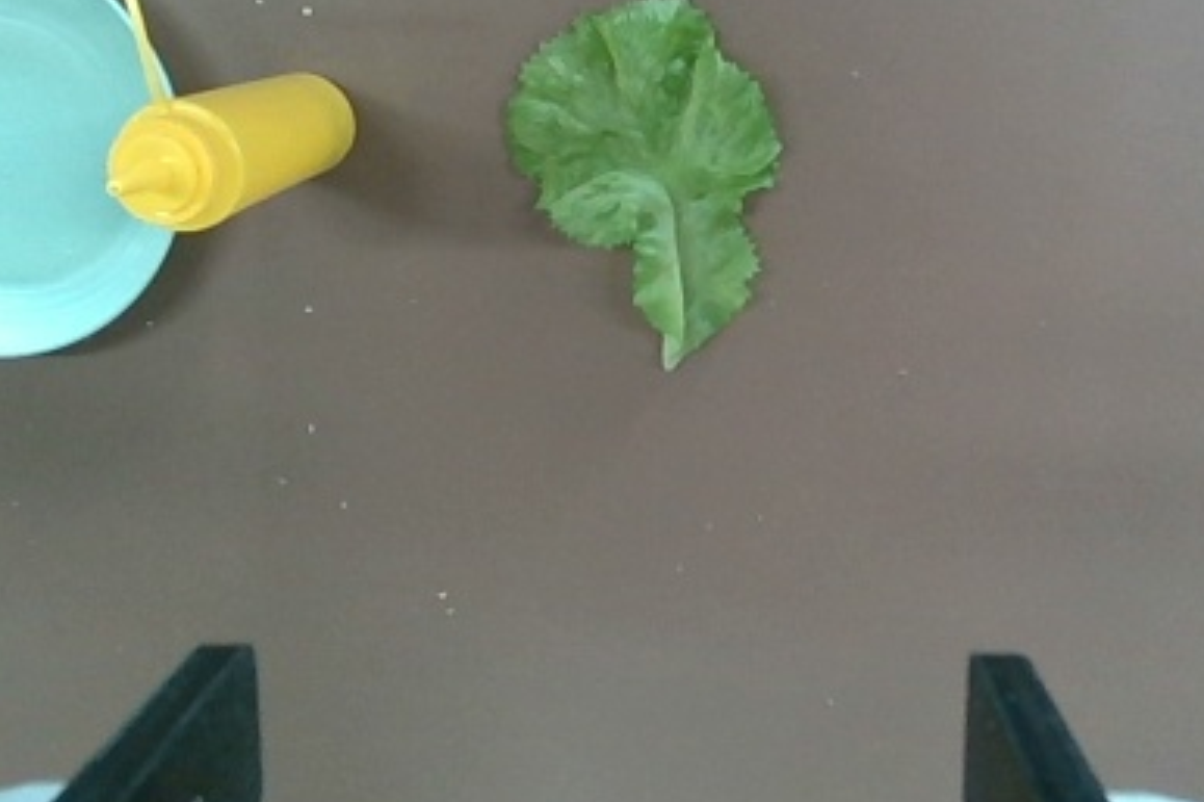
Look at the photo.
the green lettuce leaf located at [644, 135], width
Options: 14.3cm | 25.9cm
14.3cm
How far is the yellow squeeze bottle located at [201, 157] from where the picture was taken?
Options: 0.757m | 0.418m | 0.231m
0.418m
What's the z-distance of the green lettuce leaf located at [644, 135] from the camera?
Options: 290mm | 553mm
553mm
